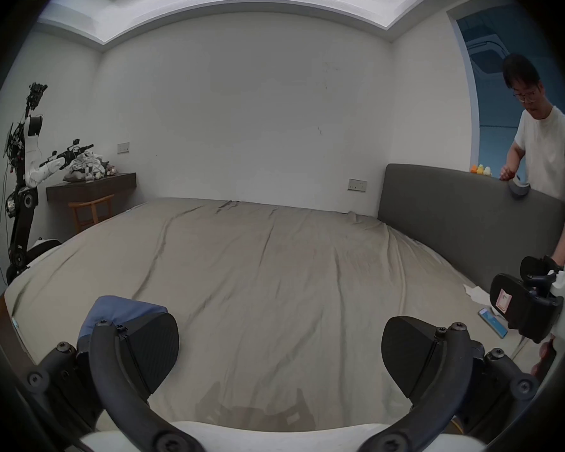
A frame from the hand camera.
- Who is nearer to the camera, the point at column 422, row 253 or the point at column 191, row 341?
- The point at column 191, row 341.
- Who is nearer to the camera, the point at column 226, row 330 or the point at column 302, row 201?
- The point at column 226, row 330.
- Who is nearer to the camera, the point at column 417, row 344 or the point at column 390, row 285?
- The point at column 417, row 344.
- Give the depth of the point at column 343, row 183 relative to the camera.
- 143.5cm.
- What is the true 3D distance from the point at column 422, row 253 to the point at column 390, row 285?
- 49.4cm.
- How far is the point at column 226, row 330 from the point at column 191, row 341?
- 8.3cm.
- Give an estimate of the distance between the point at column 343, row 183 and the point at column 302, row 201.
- 37.8cm.
